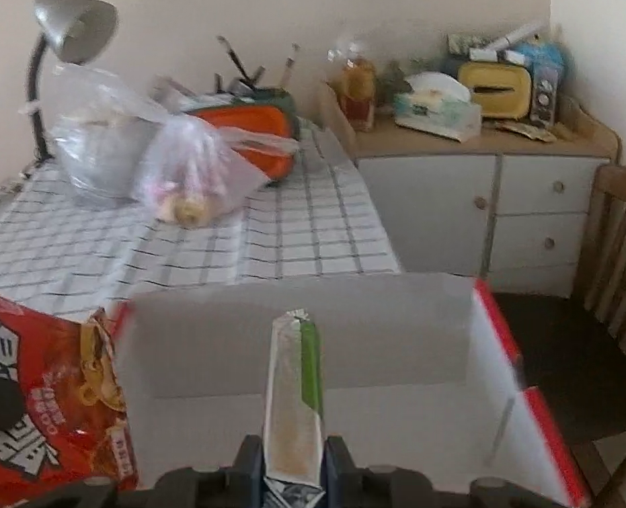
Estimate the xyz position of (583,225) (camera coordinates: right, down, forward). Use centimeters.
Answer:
(60.0, -8.2, 100.3)

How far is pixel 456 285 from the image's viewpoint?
14.60 inches

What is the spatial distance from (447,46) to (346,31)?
26.1cm

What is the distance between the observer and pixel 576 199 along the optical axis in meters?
0.973

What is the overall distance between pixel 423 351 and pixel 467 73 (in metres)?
0.804

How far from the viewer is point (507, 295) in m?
1.065

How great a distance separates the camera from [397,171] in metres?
0.914

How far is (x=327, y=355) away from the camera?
399 millimetres

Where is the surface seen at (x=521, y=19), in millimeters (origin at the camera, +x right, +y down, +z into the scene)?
(527, -619, 1105)

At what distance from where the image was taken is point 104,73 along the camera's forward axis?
0.634m

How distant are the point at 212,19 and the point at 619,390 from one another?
1147 millimetres

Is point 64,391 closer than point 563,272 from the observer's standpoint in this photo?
Yes

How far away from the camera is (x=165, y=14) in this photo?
3.349ft

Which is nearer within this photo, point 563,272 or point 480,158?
point 480,158

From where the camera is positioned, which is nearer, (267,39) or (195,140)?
(195,140)

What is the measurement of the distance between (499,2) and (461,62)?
0.257 m

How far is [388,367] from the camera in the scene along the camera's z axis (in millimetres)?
406

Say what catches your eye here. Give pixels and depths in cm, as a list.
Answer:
- cluttered cabinet [479,167]: 92.9 cm
- desk lamp [69,26]: 73.9 cm
